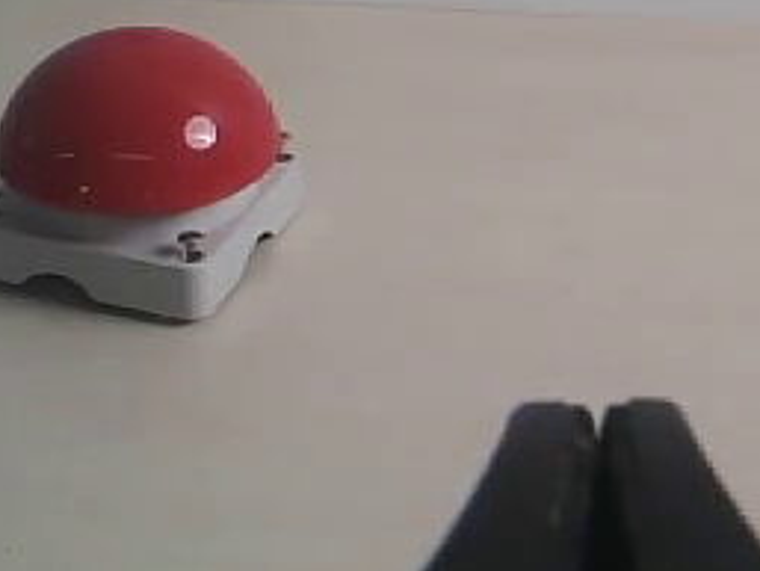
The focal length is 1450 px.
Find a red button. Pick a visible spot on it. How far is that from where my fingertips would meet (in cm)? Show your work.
Where the fingertips would meet: pixel (607, 513), depth ≈ 12.0 cm
Red button: pixel (137, 116), depth ≈ 45.7 cm
Forward = object depth − fingertip depth = 45.7 − 12.0 = 33.7 cm
Right of the fingertips ≈ -14.3 cm
Down from the fingertips ≈ -3.0 cm
Total distance = √(forward² + right² + down²) = √(33.7² + (-14.3)² + (-3.0)²) = 36.7 cm
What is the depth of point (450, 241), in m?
0.521
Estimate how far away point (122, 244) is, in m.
0.464
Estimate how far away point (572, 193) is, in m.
0.554
